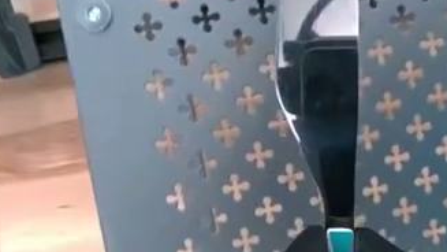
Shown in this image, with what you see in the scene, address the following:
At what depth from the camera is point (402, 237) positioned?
0.375 feet

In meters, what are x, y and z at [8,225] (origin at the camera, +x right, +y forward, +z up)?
(-0.125, 0.282, -0.060)

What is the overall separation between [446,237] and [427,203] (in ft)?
0.04

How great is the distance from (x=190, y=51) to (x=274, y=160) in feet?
0.12

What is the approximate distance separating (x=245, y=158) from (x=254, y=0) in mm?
43

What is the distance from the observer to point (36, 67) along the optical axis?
0.908 ft

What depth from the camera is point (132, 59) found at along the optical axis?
128 mm

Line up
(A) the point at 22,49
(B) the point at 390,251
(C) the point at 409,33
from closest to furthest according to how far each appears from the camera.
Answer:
(B) the point at 390,251 → (C) the point at 409,33 → (A) the point at 22,49

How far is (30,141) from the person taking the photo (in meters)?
0.28

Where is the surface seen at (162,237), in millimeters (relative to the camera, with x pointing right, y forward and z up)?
(-16, 125, -31)

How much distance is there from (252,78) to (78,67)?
47 mm

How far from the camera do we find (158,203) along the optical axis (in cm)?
12.6

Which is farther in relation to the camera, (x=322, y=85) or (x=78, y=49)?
(x=78, y=49)

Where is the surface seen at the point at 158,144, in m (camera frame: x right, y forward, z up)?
(-0.017, 0.126, -0.005)

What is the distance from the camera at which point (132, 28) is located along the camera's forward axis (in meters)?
0.13

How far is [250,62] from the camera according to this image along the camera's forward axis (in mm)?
125

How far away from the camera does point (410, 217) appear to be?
115mm

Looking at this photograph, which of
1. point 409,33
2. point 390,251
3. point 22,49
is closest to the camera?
point 390,251

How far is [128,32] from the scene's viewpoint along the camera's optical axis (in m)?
0.13

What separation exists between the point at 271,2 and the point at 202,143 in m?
0.04

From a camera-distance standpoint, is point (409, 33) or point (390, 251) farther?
point (409, 33)

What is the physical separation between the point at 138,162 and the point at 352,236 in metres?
0.06

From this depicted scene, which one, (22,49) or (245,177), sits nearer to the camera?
(245,177)
